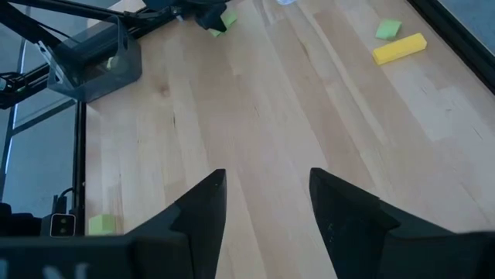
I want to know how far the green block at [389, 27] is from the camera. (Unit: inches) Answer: 16.5 in or so.
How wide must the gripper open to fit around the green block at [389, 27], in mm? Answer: Something like 32 mm.
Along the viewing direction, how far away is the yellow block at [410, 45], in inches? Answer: The camera is 15.5 in from the yellow block at [410, 45].
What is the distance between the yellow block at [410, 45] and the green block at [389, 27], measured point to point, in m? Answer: That's roughly 0.050 m.
